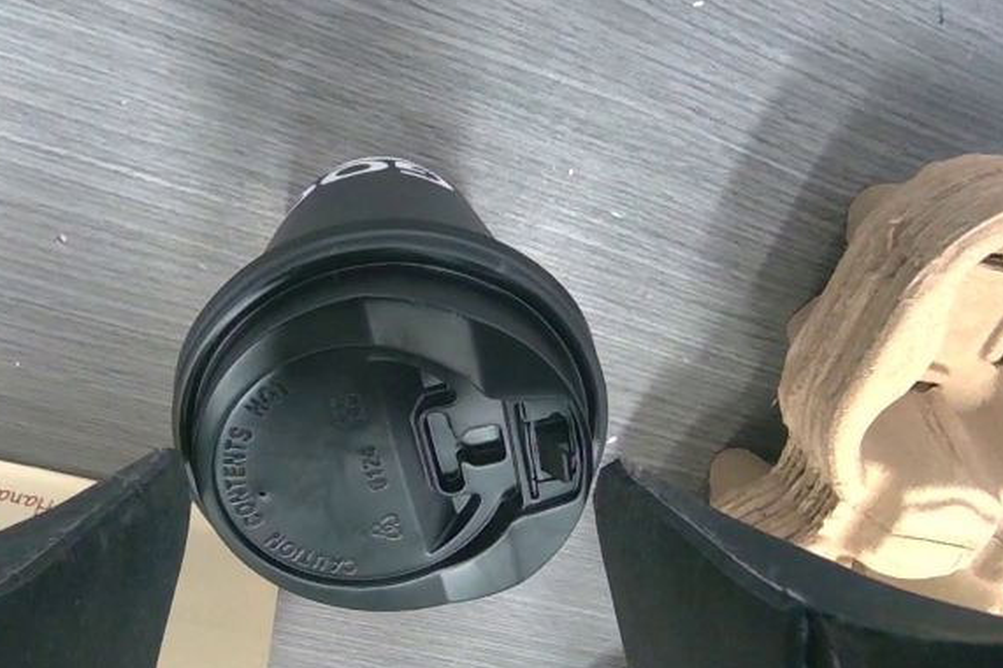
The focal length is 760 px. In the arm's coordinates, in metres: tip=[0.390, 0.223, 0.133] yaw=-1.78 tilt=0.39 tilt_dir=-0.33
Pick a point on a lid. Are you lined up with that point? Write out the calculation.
Lid: at (390, 422)
Spot straight below the gripper: (389, 467)
Error right in the image ≈ 0.000 m
Error up in the image ≈ 0.015 m
Image right, in the arm's axes = (cos(yaw), sin(yaw)) = (cos(-1.78), sin(-1.78)) = (-0.208, -0.978)
Image up, in the arm's axes = (-sin(yaw), cos(yaw)) = (0.978, -0.208)
Move = error right × image right + error up × image up = 0.000 × (-0.208, -0.978) + 0.015 × (0.978, -0.208) = (0.015, -0.003) m
Target = tip + move = (0.390, 0.223) + (0.015, -0.003) = (0.405, 0.220) m
Length of the move = √(0.015² + (-0.003)²) = 0.015 m
Lined up (within 0.02 m)? 0.015 < 0.02, so yes
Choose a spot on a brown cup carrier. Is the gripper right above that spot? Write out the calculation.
Brown cup carrier: at (970, 391)
Spot straight below the gripper: (389, 467)
Error right in the image ≈ 0.196 m
Error up in the image ≈ -0.036 m (as if seen from straight overhead; perspective puts the point's pixel above the landing spot)
Image right, in the arm's axes = (cos(yaw), sin(yaw)) = (cos(-1.78), sin(-1.78)) = (-0.208, -0.978)
Image up, in the arm's axes = (-sin(yaw), cos(yaw)) = (0.978, -0.208)
Move = error right × image right + error up × image up = 0.196 × (-0.208, -0.978) + (-0.036) × (0.978, -0.208) = (-0.076, -0.184) m
Target = tip + move = (0.390, 0.223) + (-0.076, -0.184) = (0.314, 0.039) m
Length of the move = √((-0.076)² + (-0.184)²) = 0.199 m
Lined up (within 0.02 m)? 0.199 ≥ 0.02, so no
